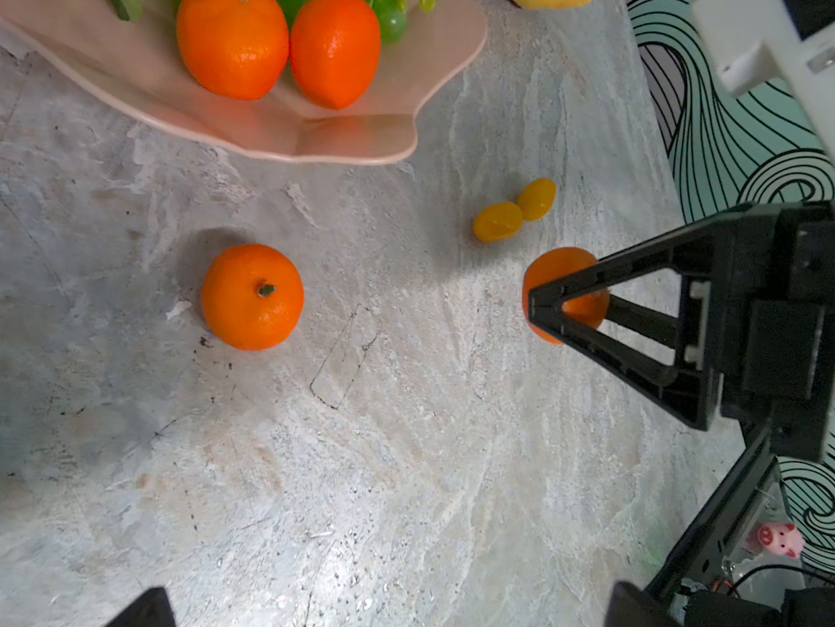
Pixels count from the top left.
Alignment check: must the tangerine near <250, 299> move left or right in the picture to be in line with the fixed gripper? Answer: right
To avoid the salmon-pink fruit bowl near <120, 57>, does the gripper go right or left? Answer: right
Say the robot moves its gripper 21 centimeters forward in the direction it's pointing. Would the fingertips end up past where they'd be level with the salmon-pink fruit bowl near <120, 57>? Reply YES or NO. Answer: YES
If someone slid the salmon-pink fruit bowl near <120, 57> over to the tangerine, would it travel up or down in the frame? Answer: down
